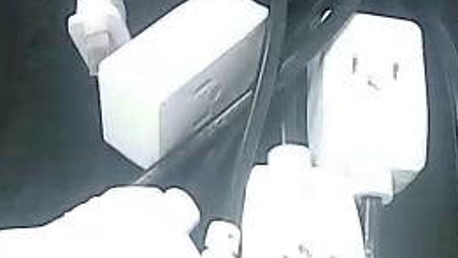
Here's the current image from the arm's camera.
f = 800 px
Relative to the camera, the white adapter at <192, 60> sits at a depth of 20.4 centimetres.
The longest visible dimension of the white adapter at <192, 60> is 5.5 centimetres.
The breadth of the white rectangular plastic outlet block at <367, 95> is about 3.3 centimetres.
The distance separating the white adapter at <192, 60> and the white rectangular plastic outlet block at <367, 95> is roughly 5.3 centimetres.
For the white adapter at <192, 60>, the width is 2.8 centimetres.
From where the picture was taken, the white rectangular plastic outlet block at <367, 95> is about 22.3 centimetres away.
